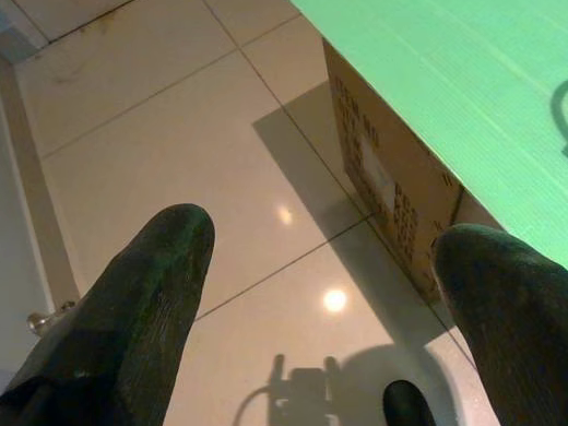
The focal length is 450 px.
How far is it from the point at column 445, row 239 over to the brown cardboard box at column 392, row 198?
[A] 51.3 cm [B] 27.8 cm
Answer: A
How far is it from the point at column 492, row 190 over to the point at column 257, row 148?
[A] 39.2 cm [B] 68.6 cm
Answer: B
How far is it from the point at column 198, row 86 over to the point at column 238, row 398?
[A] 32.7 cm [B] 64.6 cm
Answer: B
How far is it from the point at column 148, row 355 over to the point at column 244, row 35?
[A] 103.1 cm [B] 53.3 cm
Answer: A
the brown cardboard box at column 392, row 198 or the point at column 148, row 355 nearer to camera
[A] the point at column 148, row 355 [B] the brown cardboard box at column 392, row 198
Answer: A
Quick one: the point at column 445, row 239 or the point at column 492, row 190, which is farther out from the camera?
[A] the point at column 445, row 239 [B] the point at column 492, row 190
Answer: B
